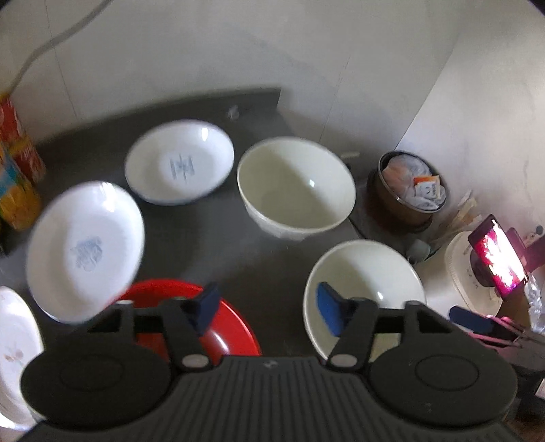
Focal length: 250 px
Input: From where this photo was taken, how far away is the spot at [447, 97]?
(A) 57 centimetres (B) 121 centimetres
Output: (A)
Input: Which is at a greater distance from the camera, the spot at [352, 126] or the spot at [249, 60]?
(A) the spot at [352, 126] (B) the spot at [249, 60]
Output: (A)
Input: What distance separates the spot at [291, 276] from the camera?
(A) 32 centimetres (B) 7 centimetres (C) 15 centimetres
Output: (A)
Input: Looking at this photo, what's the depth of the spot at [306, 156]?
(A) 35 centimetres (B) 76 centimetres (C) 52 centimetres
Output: (A)
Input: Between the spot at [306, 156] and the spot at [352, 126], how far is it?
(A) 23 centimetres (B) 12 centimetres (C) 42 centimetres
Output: (C)
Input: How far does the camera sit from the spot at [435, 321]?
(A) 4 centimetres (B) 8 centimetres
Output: (B)
